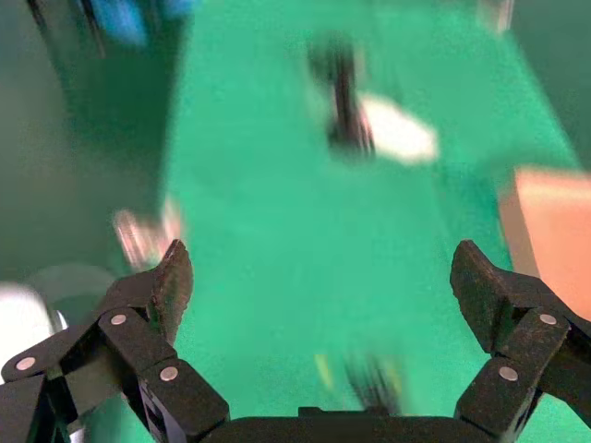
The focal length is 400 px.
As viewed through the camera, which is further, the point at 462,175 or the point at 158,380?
the point at 462,175

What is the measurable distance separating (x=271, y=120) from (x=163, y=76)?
0.458 feet

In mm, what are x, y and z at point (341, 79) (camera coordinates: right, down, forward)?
(59, -182, 518)

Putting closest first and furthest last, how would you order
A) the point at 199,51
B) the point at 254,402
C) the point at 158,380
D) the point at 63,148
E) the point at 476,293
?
the point at 158,380 → the point at 476,293 → the point at 254,402 → the point at 63,148 → the point at 199,51

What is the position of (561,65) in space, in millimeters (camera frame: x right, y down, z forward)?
(405, -237, 612)

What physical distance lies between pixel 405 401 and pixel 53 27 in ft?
1.882

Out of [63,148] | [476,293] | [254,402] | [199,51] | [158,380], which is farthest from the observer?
[199,51]

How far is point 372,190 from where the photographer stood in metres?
0.445

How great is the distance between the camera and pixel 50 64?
460mm

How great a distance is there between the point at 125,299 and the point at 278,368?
262 millimetres

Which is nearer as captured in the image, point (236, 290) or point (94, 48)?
point (236, 290)

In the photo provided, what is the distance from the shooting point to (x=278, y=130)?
46.4cm

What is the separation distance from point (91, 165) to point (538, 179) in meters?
0.512

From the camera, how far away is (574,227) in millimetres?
463

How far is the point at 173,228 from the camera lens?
1.276 ft

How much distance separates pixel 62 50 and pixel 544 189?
1.943ft

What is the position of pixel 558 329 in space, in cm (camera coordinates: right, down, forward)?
(6.1, 2.5, 9.3)

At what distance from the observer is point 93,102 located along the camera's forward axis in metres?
0.443

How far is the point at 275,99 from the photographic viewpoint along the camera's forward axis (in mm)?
487

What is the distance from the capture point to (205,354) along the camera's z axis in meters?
0.341

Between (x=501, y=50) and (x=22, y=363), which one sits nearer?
(x=22, y=363)

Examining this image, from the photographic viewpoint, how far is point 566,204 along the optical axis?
475mm

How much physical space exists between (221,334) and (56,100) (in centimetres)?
31.5
